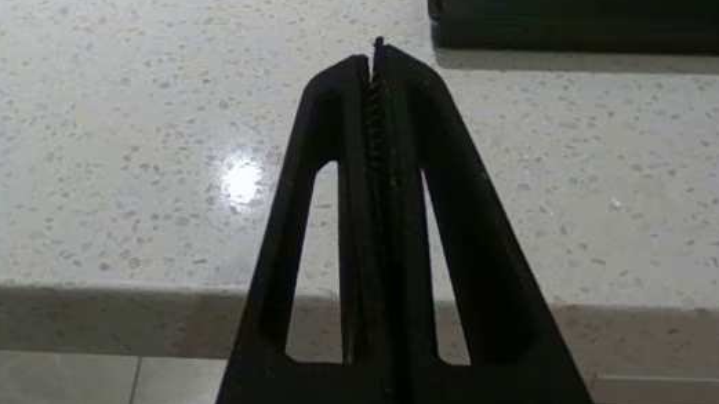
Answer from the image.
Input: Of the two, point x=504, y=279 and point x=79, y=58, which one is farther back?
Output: point x=79, y=58
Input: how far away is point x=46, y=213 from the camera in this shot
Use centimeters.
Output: 28.4
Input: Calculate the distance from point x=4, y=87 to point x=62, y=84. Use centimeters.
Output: 2.2
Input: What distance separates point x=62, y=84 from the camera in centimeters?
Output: 32.5
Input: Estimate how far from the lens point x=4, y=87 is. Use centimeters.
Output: 32.4
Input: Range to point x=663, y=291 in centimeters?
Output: 26.6
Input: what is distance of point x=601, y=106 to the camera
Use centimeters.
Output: 31.6
